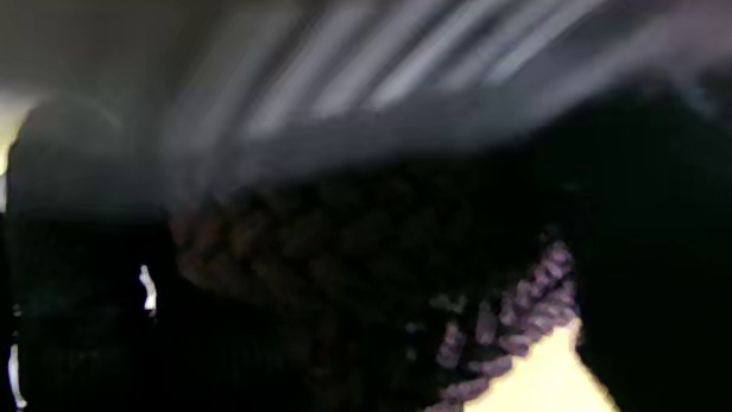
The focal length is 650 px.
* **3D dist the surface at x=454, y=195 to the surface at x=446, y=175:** 0.1 inches
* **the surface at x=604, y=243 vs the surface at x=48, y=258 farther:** The surface at x=48, y=258
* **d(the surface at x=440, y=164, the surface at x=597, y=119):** 0.7 inches
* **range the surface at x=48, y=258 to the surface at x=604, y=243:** 3.0 inches
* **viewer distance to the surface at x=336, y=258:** 3.2 inches
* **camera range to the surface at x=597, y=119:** 3.0 inches
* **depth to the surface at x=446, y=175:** 3.2 inches
